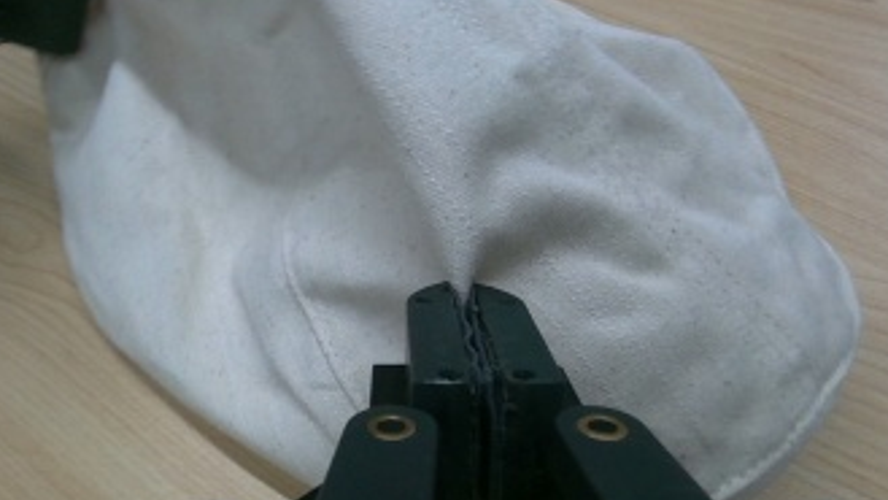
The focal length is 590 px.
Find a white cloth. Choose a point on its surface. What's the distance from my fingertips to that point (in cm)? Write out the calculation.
Where the fingertips would meet: pixel (455, 328), depth ~ 11.2 cm
White cloth: pixel (349, 136), depth ~ 14.4 cm
Ahead = object depth - fingertip depth = 14.4 - 11.2 = 3.2 cm
Right of the fingertips ~ -2.3 cm
Down from the fingertips ~ -4.5 cm
Distance = sqrt(ahead**2 + right**2 + down**2) = sqrt(3.2**2 + (-2.3)**2 + (-4.5)**2) = 6.0 cm
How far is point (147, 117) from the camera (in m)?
0.18
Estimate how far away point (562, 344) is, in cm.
12.0
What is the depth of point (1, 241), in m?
0.20
